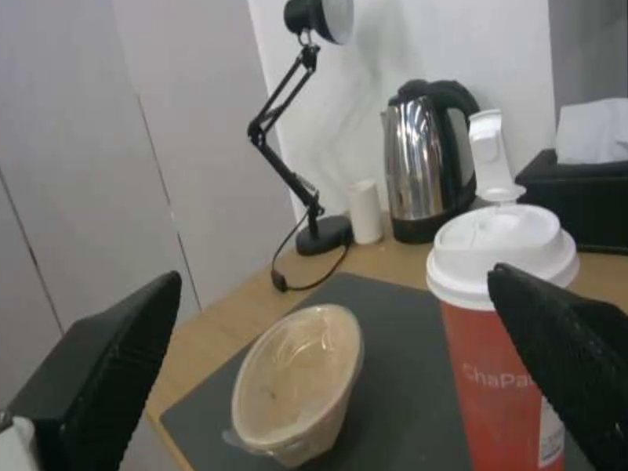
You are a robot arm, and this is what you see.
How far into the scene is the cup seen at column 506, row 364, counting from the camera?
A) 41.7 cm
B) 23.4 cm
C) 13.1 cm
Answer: B
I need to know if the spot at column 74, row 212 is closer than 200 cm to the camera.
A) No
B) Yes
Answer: B
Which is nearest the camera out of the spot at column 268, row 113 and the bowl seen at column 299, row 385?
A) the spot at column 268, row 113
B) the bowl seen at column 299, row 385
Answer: B
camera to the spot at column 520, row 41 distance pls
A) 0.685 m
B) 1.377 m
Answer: A
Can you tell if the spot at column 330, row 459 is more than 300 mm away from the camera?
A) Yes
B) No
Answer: A
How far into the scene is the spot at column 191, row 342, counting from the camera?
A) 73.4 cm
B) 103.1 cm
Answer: A
